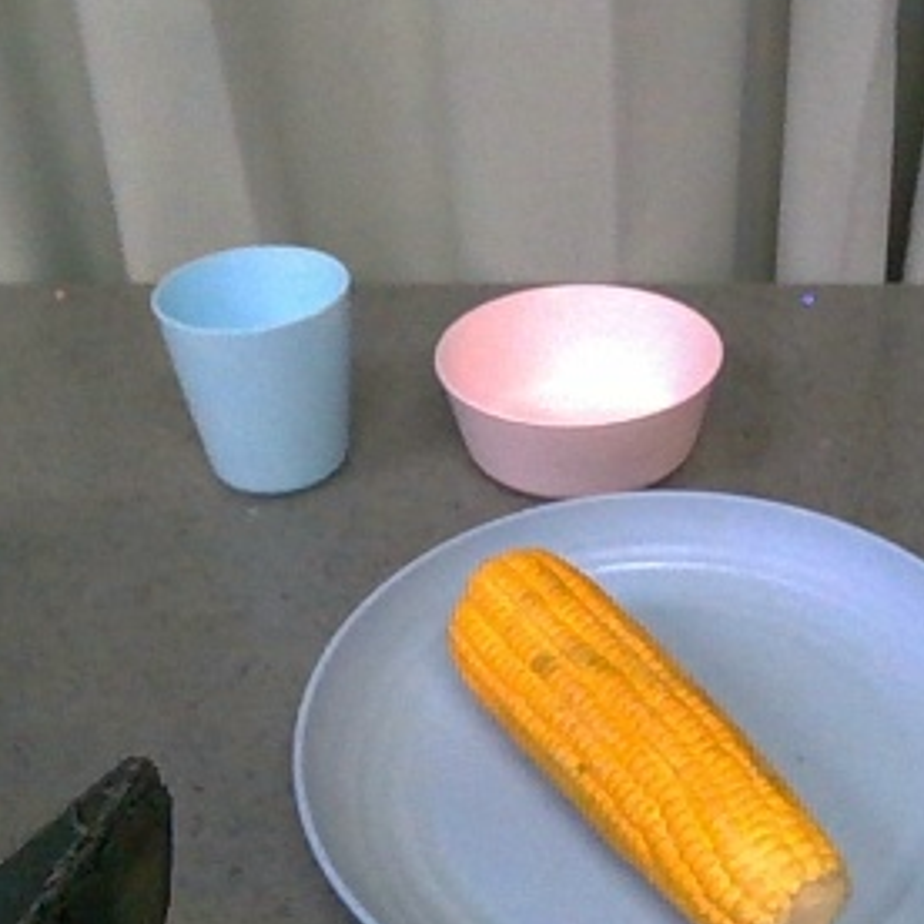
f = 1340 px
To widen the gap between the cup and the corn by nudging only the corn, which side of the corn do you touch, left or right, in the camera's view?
Left.
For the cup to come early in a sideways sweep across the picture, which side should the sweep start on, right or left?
Left.
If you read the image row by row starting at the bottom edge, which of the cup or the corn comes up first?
The corn.
